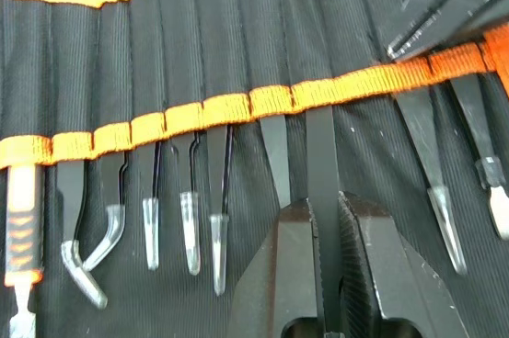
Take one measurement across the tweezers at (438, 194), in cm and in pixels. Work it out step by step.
Actual size: about 5.7 cm
Edges: (411, 92), (459, 272)
Size in the image = sqrt((459 - 411)^2 + (272 - 92)^2) = 186 px
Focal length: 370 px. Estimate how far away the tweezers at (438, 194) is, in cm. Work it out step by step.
Distance from the camera = focal length * actual size / size in the image = 370 * 5.7 / 186 = 11.3 cm
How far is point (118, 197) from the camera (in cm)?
12.5
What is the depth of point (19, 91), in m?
0.139
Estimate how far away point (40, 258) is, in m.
0.122
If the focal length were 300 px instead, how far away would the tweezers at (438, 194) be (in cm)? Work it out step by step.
Distance from the camera = focal length * actual size / size in the image = 300 * 5.7 / 186 = 9.2 cm
